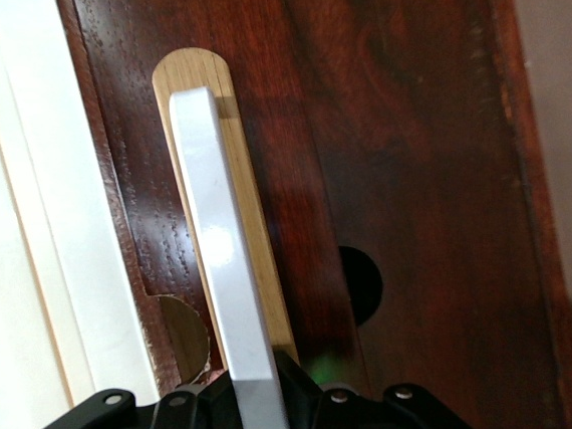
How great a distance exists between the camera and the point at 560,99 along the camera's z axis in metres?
0.165

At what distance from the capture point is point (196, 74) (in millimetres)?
146

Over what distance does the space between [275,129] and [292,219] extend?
0.038m

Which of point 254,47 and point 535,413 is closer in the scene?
point 254,47

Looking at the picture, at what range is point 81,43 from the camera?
0.171 metres

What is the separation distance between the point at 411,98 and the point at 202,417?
0.156m

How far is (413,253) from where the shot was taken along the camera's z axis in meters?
0.187

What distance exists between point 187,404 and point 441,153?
0.150 metres

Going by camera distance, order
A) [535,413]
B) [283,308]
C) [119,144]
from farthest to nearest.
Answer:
1. [535,413]
2. [119,144]
3. [283,308]

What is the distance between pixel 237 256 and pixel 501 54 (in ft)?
0.509

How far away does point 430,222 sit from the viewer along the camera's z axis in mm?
186

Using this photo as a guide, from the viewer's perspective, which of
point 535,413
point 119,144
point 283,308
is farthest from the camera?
point 535,413

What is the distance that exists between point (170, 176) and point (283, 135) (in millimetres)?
54

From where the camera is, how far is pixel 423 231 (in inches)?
7.34

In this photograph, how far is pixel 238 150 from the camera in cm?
14.5

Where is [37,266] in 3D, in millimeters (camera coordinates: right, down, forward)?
(-115, 24, 181)

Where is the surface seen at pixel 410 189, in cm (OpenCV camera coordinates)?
(6.0, -1.2, 18.5)

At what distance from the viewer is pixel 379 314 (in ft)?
0.619

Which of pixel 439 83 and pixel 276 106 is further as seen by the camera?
pixel 439 83

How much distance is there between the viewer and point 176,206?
17.4 centimetres

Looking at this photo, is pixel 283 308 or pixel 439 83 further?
pixel 439 83

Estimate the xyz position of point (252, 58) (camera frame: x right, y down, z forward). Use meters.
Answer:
(-0.013, -0.063, 0.158)

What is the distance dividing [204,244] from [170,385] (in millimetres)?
101
